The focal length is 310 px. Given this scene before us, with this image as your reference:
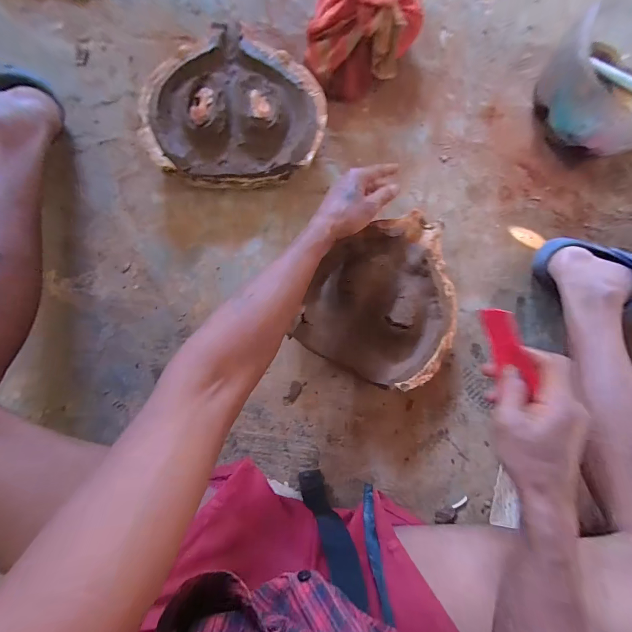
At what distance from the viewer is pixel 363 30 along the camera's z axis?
0.466 meters

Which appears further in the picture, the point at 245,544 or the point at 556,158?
the point at 556,158

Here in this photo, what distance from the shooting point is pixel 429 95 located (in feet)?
1.882

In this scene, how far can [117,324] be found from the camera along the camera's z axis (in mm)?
489

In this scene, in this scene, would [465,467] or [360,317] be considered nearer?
[360,317]

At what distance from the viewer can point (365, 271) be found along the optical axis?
480 mm

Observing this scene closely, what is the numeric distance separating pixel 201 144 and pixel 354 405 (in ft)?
1.585

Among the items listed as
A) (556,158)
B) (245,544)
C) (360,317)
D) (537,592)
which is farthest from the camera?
(556,158)

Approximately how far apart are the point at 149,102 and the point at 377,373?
537 mm

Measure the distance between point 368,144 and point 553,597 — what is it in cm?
63.7

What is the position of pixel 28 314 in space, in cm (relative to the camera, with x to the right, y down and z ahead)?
(-36.2, -0.1, 39.0)

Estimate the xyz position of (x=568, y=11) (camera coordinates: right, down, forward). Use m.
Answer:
(0.491, -0.593, 0.601)

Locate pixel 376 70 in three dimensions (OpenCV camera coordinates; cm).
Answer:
(10.1, -40.8, 51.4)

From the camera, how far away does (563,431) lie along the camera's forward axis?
28.0cm

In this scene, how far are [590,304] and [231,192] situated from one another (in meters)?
0.585

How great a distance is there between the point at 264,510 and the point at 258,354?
0.236 m

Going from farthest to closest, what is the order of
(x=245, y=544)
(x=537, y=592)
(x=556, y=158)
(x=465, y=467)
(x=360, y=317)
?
(x=556, y=158), (x=465, y=467), (x=360, y=317), (x=245, y=544), (x=537, y=592)

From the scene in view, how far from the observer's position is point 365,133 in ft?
1.834

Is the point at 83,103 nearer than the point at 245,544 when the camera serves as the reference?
No

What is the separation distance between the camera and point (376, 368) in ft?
1.569

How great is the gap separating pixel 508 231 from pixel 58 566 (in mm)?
705

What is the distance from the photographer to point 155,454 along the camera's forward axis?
20.0 cm

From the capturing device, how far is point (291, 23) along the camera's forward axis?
22.21 inches
